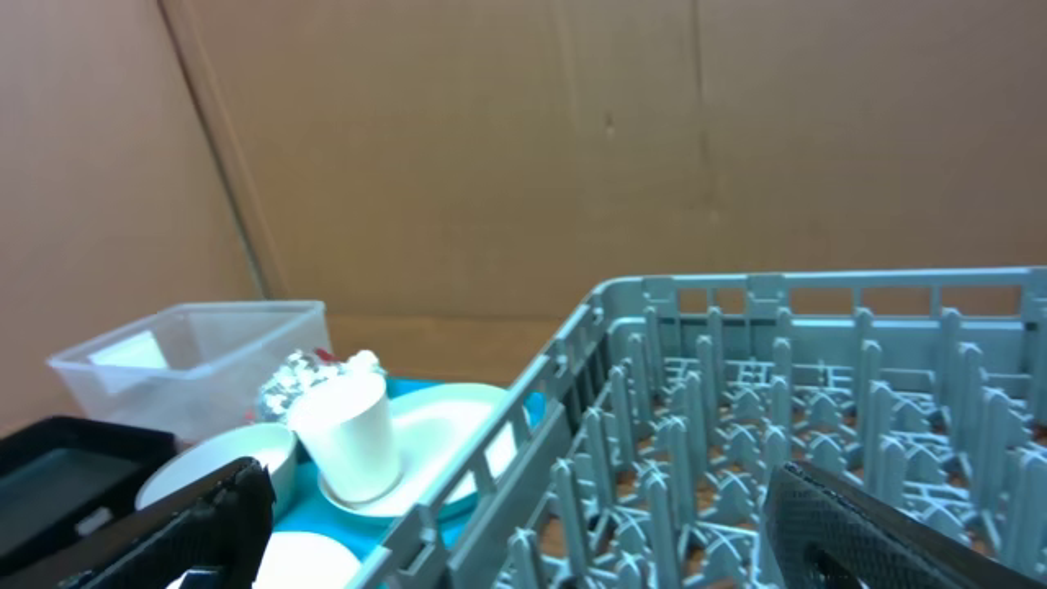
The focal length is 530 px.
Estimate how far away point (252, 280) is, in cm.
110.5
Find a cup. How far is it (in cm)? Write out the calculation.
Location: (339, 418)
Opposite edges: (332, 378), (356, 502)
Span in the image = sqrt((356 - 332)**2 + (502 - 378)**2) = 126 px
Actual span ~ 10.3 cm
Distance from the camera = focal length * actual span / span in the image = 530 * 10.3 / 126 = 43.3 cm
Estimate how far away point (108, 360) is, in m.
0.708
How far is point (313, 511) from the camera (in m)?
0.435
